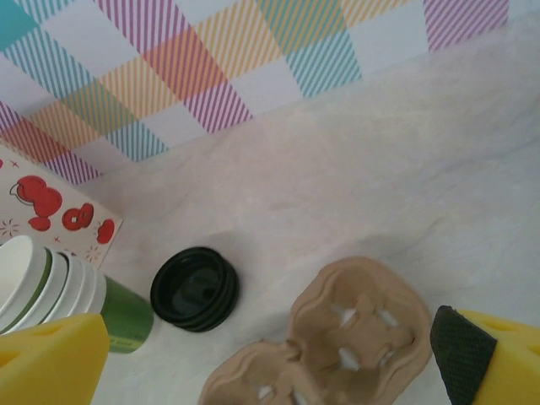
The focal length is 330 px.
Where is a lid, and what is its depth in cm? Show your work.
Position in the image: (195, 288)
Edges: (165, 321), (226, 260)
Size in the image = √((226 - 165)² + (321 - 260)²) = 86 px
Physical size ≈ 8.9 cm
Depth = focal length · physical size / size in the image = 330 · 8.9 / 86 = 34.2 cm
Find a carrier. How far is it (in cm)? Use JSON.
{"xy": [337, 337], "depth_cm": 30.1}
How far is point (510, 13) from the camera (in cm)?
39.3
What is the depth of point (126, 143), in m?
0.596
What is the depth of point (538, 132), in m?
0.316
